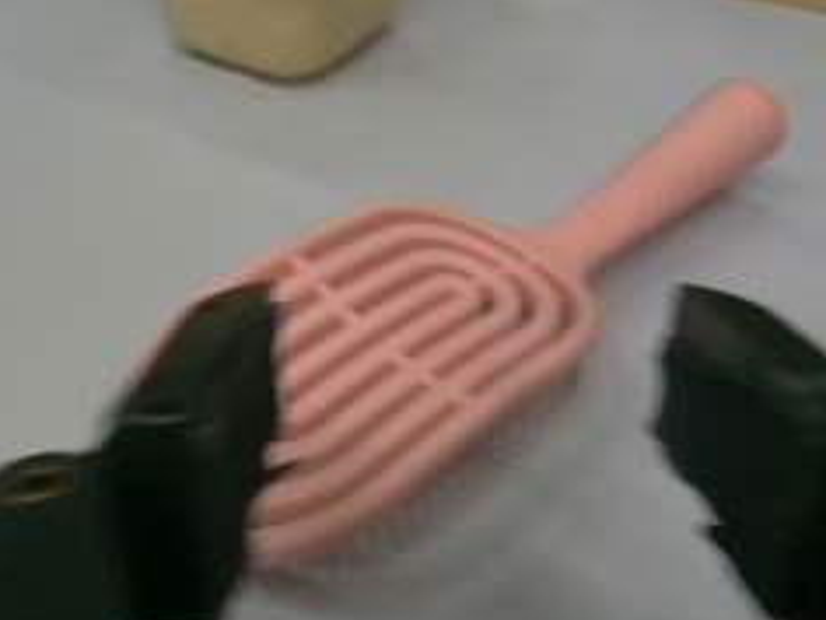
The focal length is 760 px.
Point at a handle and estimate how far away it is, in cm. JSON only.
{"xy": [722, 134], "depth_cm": 23.7}
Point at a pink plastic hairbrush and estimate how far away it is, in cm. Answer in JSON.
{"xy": [435, 299], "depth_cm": 19.0}
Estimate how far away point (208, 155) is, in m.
0.279
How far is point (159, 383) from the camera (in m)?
0.073
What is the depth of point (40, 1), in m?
0.365
